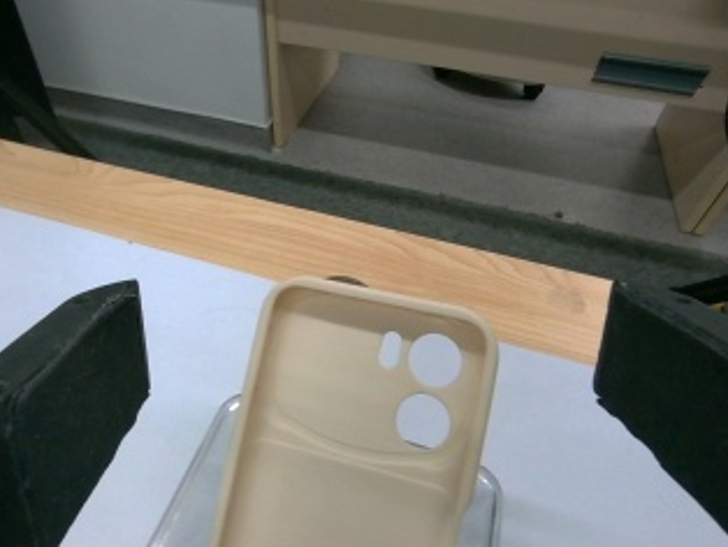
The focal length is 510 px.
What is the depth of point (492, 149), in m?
1.617
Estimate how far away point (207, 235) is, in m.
0.384
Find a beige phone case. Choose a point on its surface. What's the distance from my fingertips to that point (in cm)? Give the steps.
Where the fingertips would meet: at (365, 297), depth ≈ 11.2 cm
Beige phone case: at (335, 483), depth ≈ 17.0 cm
Forward = object depth − fingertip depth = 17.0 − 11.2 = 5.8 cm
Right of the fingertips ≈ -0.6 cm
Down from the fingertips ≈ 6.6 cm
Total distance = √(forward² + right² + down²) = √(5.8² + (-0.6)² + 6.6²) = 8.8 cm
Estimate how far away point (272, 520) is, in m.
0.169
